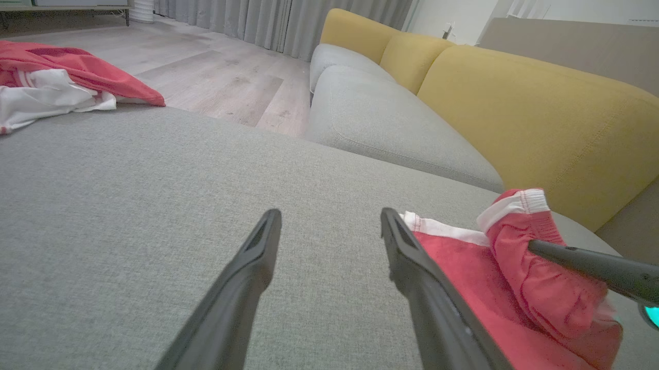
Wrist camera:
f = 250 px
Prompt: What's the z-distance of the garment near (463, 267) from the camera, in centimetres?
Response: Roughly 24.4 centimetres

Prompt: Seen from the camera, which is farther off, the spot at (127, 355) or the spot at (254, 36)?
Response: The spot at (254, 36)

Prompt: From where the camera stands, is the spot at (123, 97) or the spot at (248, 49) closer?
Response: The spot at (123, 97)

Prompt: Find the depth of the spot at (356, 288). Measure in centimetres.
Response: Roughly 20.8 centimetres

